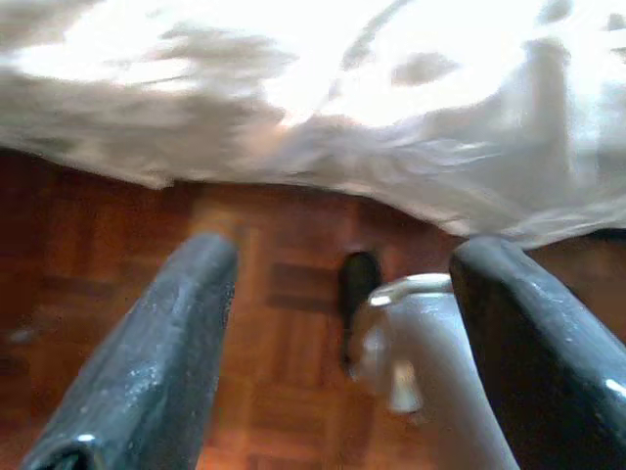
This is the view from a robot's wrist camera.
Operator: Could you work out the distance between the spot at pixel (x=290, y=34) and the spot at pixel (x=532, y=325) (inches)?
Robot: 9 inches
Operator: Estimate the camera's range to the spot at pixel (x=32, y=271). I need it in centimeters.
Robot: 81 centimeters
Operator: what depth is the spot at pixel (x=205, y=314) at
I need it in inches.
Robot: 3 inches
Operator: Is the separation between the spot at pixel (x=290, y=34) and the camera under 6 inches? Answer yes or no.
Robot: no
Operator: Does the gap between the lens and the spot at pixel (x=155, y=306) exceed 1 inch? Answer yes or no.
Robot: yes
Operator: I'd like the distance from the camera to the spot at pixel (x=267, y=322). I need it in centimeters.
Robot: 68 centimeters
